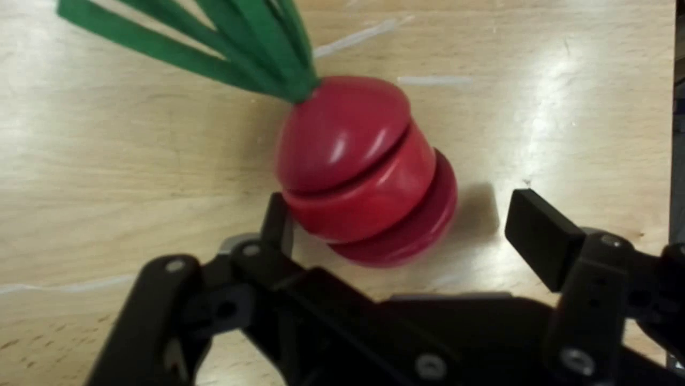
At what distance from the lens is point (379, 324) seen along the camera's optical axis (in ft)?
0.25

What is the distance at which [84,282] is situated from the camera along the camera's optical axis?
0.504 ft

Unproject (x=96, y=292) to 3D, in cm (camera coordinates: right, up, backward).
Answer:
(-9.7, -3.8, -15.4)

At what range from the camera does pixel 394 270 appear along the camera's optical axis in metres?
0.17

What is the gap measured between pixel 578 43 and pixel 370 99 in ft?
0.34

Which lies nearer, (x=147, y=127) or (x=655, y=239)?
(x=147, y=127)

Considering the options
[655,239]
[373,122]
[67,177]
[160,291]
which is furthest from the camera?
[655,239]

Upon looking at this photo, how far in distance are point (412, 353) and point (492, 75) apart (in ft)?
0.42

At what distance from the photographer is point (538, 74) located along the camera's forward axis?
0.16 meters

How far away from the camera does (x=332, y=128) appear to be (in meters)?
0.12

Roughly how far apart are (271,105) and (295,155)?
41 mm

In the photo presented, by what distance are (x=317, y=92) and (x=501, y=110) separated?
0.08m

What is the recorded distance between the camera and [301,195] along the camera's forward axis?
0.13 meters

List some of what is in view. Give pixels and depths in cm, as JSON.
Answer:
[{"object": "red toy vegetable", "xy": [350, 155], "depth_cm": 11.7}]

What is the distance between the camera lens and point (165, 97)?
5.91 inches

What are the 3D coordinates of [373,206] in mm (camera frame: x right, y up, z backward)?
(9, -4, -122)

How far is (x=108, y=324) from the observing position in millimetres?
156

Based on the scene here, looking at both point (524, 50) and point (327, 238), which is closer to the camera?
point (327, 238)
